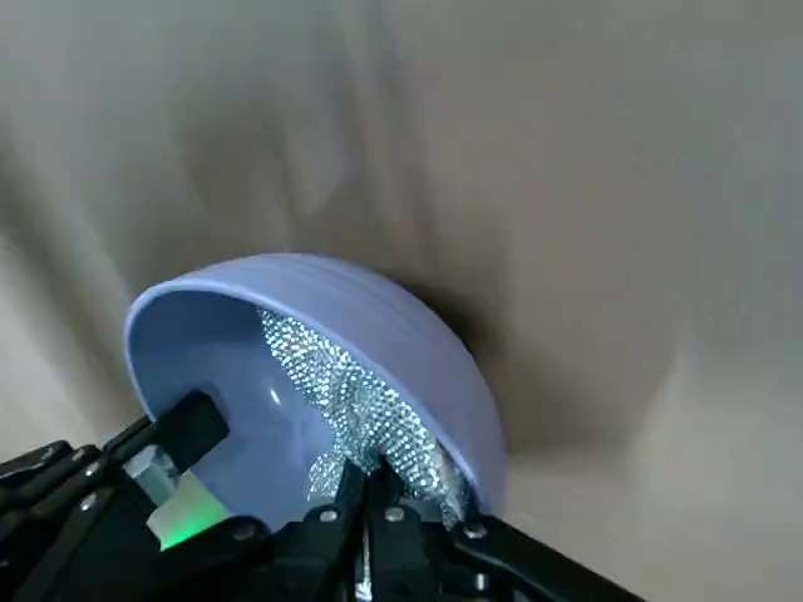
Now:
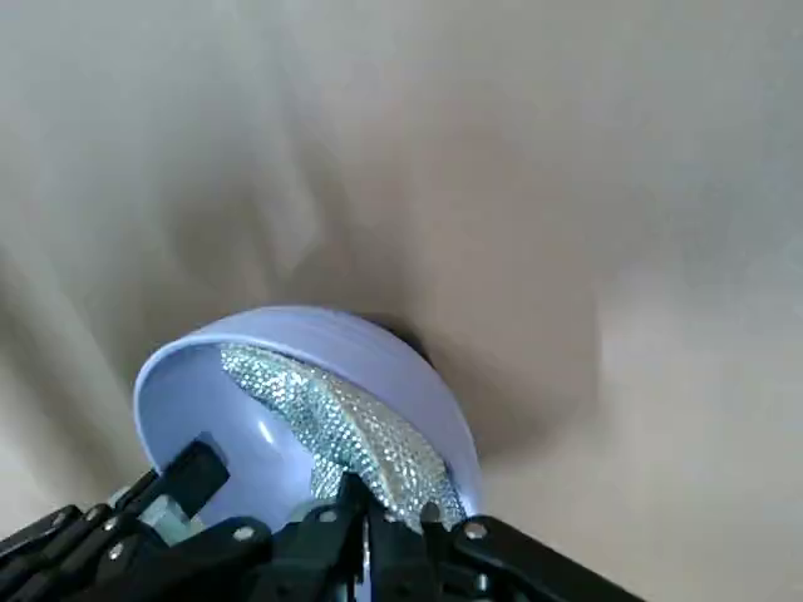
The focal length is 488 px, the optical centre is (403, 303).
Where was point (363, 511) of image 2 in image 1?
on the gripper
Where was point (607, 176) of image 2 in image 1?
[738, 66]
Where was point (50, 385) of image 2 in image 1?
[73, 301]
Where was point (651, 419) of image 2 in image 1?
[737, 414]
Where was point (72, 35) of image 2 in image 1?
out of view
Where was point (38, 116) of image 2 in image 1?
out of view
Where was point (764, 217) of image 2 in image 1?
out of view
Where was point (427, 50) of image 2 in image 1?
out of view
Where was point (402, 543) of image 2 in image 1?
on the gripper
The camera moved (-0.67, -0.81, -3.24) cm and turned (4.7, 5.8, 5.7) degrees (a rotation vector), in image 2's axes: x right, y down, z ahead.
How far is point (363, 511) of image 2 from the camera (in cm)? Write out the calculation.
Match in image 1: it moves with the camera, so can't triangulate
Estimated depth ≈ 11.7 cm
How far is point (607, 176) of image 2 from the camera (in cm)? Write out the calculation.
Match in image 1: (738, 66)
Lens distortion: small
With the camera's turn undone = (738, 66) rotated by (-4.7, -5.8, -5.7) degrees = (639, 99)
Shift in y = 99 − 176 = -77 px
Pixels from centre = 99 − 303 = -204 px
Depth = (focal length × move down − pixels from centre × move ahead) / shift = (488 × (-0.81) − (-204) × (-3.24)) / (-77) = (-395.28 − 660.96) / (-77) = -1056.24 / (-77) = 13.7 cm
